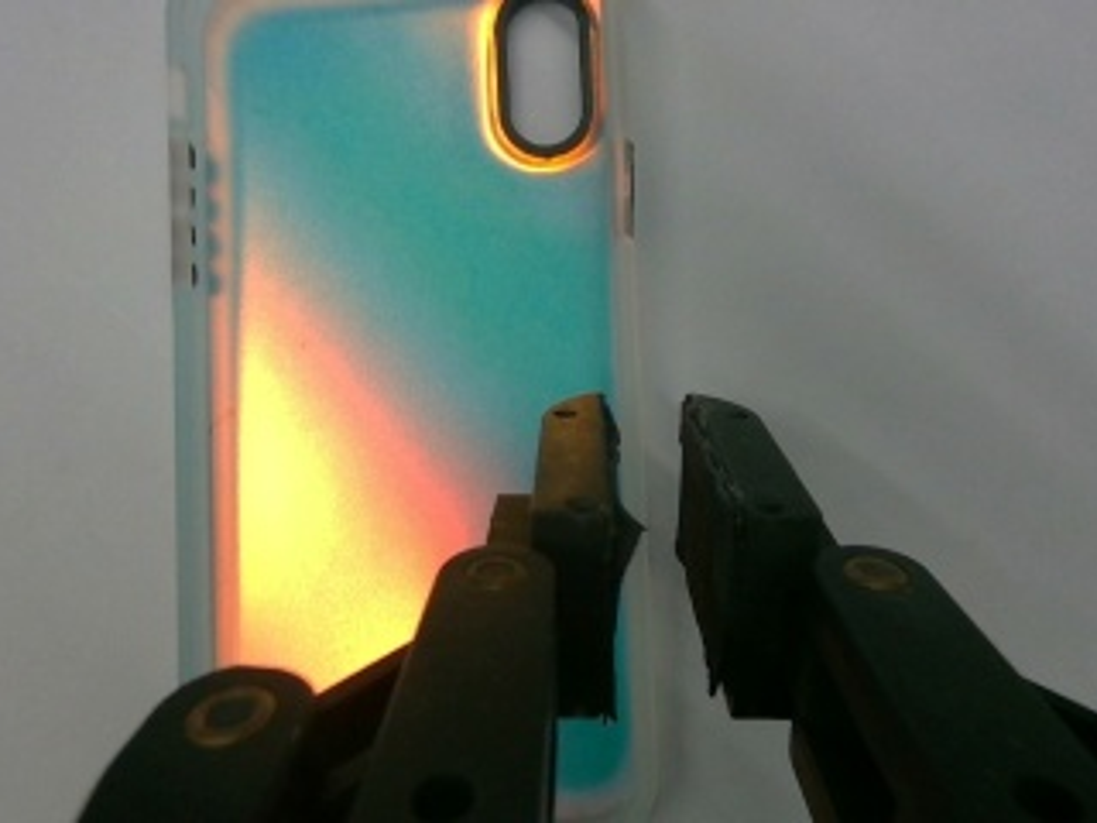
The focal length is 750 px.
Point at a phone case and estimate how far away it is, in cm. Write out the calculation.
Location: (402, 293)
Edges: (175, 345), (628, 337)
Apparent size = sqrt((628 - 175)^2 + (345 - 337)^2) = 453 px
True size ≈ 7.7 cm
Depth = focal length * true size / apparent size = 750 * 7.7 / 453 = 12.7 cm
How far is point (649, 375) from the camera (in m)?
0.126
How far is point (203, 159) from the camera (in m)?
0.127
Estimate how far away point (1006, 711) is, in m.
0.052
